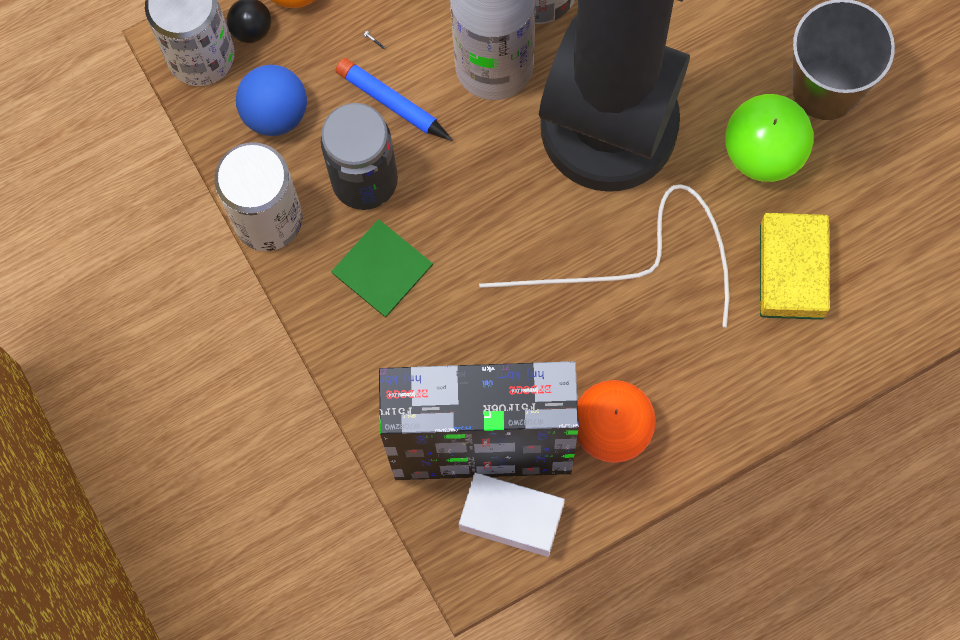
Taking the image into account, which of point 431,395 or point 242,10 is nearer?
point 431,395

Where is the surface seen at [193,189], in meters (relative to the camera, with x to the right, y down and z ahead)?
(-0.392, -0.179, 2.634)

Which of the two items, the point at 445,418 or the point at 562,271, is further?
the point at 562,271

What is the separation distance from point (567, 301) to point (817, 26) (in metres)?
0.34

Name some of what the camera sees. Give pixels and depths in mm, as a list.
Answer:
- ball (271, 100): 1776 mm

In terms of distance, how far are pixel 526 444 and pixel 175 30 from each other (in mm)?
497

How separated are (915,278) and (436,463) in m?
0.48

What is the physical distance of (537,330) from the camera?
1.78 meters

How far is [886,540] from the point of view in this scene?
2.49 metres

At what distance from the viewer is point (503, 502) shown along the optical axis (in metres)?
1.70

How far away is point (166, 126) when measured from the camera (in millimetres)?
2659

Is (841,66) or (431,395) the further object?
(841,66)

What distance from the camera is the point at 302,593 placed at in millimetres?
2487

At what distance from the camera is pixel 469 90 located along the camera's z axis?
1.84 m

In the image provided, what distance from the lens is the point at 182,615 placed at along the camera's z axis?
8.145ft

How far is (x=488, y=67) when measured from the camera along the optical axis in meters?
1.76

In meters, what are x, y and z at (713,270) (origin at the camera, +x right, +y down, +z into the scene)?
(0.218, -0.046, 1.793)

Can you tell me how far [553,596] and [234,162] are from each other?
3.204ft
